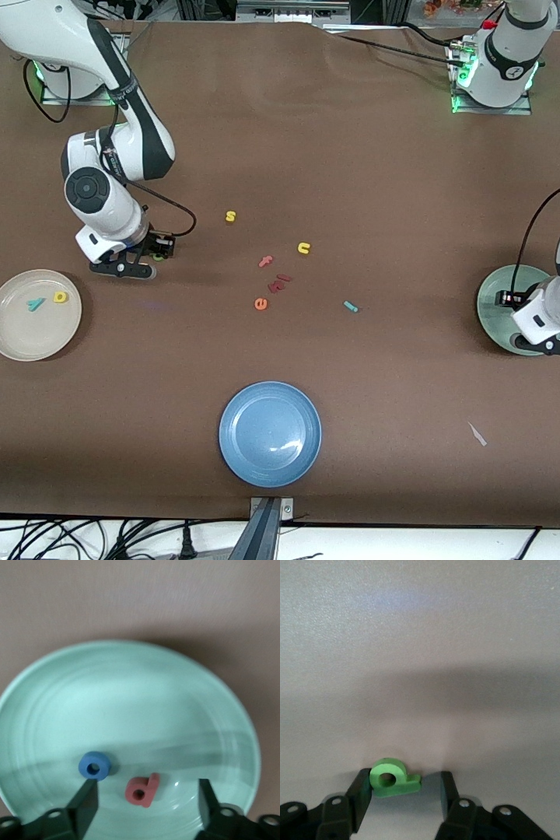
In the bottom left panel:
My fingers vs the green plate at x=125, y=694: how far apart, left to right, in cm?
1.6 cm left

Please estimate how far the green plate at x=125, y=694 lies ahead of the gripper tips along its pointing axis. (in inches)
0.3 in

